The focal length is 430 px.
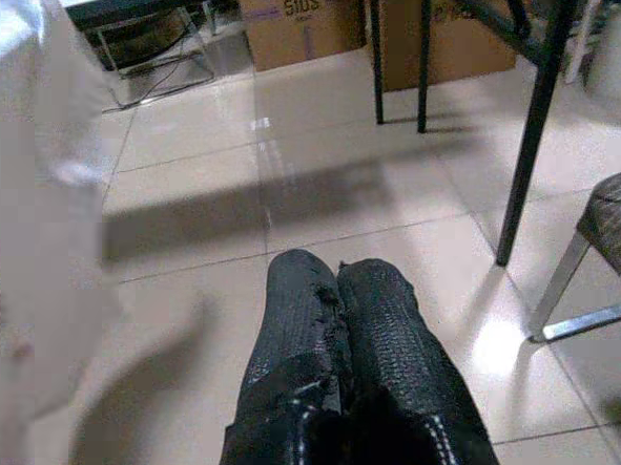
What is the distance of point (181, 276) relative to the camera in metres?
1.00

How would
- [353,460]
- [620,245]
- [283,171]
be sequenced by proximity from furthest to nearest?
[283,171] → [620,245] → [353,460]

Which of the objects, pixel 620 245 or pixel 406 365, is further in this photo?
pixel 620 245

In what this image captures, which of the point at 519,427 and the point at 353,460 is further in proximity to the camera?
the point at 519,427

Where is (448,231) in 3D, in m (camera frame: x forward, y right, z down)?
(0.966, 0.314, -0.002)

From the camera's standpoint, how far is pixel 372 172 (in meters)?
1.13

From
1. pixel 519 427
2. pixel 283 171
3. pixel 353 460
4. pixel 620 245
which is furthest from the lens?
pixel 283 171

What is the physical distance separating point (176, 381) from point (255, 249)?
346 millimetres

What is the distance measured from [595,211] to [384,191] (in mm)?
571

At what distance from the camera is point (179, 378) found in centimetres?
84.4

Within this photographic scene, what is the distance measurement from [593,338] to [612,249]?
0.33 metres

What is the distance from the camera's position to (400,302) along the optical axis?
0.07 metres

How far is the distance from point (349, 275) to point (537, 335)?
2.671ft

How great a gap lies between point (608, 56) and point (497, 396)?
909 millimetres

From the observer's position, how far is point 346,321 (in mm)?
68

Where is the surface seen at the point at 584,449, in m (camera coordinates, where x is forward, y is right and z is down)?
(0.661, 0.429, 0.340)

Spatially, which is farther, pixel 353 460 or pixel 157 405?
pixel 157 405

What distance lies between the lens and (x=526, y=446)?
0.68 meters

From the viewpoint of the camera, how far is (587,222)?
0.56 metres

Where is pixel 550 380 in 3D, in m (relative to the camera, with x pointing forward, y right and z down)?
(0.733, 0.417, 0.258)

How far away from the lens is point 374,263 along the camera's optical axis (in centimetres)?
10.9

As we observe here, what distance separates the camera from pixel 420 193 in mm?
1053

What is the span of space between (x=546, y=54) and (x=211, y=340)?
77.8cm
